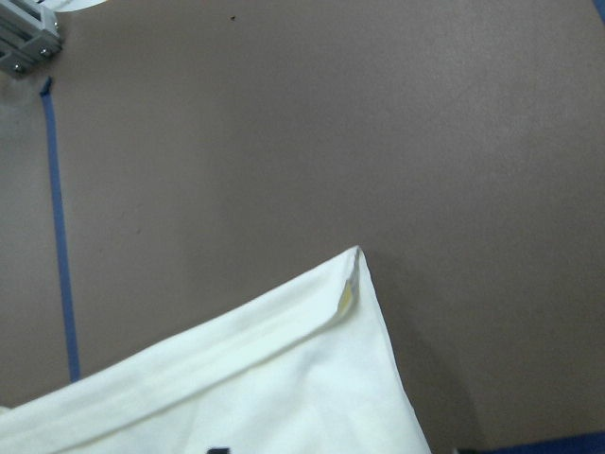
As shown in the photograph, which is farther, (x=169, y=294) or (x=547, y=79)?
(x=169, y=294)

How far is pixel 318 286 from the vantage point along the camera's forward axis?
270mm

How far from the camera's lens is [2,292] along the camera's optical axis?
37.7 cm

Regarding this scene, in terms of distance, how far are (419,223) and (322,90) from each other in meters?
0.114

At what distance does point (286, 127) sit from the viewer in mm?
303

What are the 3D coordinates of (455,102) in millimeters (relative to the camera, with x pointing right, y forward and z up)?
(91, 263, 74)

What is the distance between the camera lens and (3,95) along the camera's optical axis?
0.426 m

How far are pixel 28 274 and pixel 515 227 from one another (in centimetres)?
37.4

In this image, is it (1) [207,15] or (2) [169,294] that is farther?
(1) [207,15]

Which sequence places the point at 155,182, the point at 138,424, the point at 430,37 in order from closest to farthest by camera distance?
the point at 430,37
the point at 138,424
the point at 155,182

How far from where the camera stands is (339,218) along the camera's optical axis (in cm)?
27.7

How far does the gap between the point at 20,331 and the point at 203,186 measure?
20.4 cm

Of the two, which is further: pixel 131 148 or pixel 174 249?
pixel 131 148

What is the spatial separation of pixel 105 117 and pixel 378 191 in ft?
0.806

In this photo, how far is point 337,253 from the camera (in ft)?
0.899

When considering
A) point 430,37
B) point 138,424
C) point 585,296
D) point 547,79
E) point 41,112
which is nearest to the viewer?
point 585,296

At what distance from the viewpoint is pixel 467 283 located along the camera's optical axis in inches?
9.57

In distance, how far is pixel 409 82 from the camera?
276 mm

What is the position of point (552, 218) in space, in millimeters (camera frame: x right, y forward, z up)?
(133, 233, 4)

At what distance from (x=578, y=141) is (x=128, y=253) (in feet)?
1.005

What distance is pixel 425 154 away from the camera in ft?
0.867

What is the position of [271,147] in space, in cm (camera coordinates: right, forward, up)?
(-2.2, 30.5, 5.5)

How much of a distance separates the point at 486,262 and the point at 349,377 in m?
0.100
